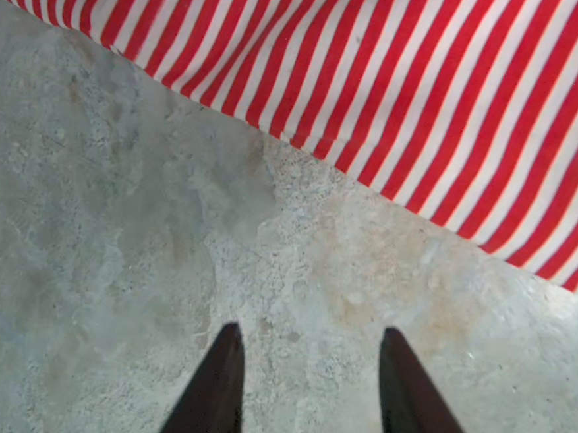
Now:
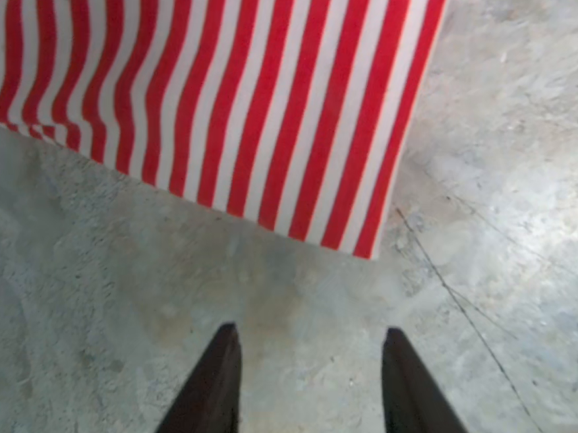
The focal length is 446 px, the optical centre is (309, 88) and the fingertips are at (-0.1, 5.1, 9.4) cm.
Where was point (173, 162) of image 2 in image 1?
[419, 184]
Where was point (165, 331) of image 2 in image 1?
[347, 315]
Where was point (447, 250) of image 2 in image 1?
out of view
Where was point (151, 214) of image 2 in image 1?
[358, 215]
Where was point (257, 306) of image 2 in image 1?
[440, 309]
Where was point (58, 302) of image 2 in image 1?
[251, 273]
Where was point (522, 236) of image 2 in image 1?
out of view
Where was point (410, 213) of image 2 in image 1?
out of view
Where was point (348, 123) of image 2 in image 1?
out of view
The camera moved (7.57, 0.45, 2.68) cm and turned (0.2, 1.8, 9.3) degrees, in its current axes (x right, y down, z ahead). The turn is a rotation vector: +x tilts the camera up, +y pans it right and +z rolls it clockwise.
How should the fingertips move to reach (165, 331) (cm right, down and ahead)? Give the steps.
Match in image 1: (347, 315)
Lens distortion: small
Without the rotation = (347, 315) rotated by (-0.2, -1.8, -9.3) degrees = (369, 308)
Shift in x = 369 - 165 = 204 px
Pixels from centre = 369 - 309 = 60 px
Depth = (focal length * move right - pixels from centre * move ahead) / shift = (446 * 7.57 - 60 * 2.68) / 204 = (3376.22 - 160.8) / 204 = 3215.42 / 204 = 15.8 cm
Right of the camera ~ -5.1 cm
Down from the camera ~ 8.0 cm
From the fingertips = (right, down, depth) - fingertips = (-5.1, 8.0, 15.8) - (-0.1, 5.1, 9.4) = (-5.0, 2.9, 6.4) cm
Between the fingers? no
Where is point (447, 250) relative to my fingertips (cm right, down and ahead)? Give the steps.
Match in image 1: out of view, so can't triangulate
Depth ~ 13.2 cm
Right of the camera ~ 4.1 cm
Down from the camera ~ 4.5 cm
From the fingertips = (right, down, depth) - fingertips = (4.1, 4.5, 13.2) - (-0.1, 5.1, 9.4) = (4.2, -0.6, 3.8) cm
Between the fingers? no
